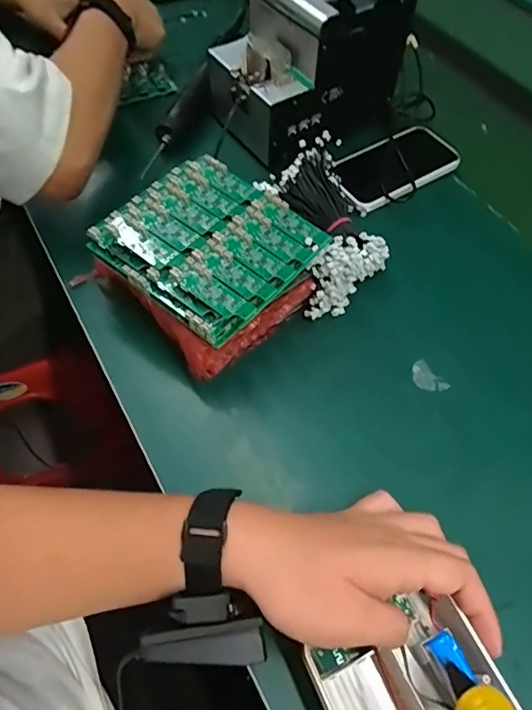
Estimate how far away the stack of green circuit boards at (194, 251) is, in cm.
42.0
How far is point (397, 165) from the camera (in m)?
0.56
